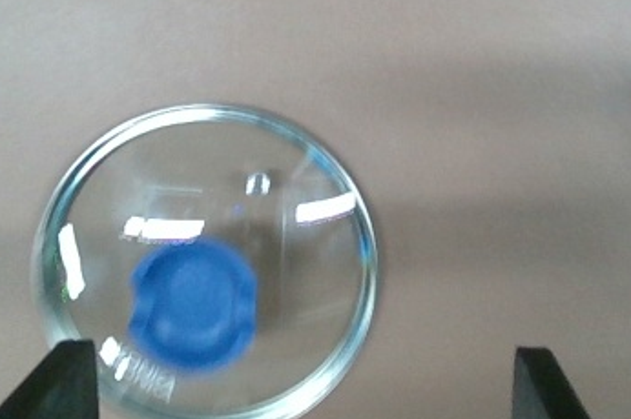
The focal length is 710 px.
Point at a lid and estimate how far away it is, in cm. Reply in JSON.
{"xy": [206, 266], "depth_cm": 31.0}
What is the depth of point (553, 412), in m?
0.12
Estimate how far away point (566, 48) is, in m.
0.36
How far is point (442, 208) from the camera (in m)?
0.37
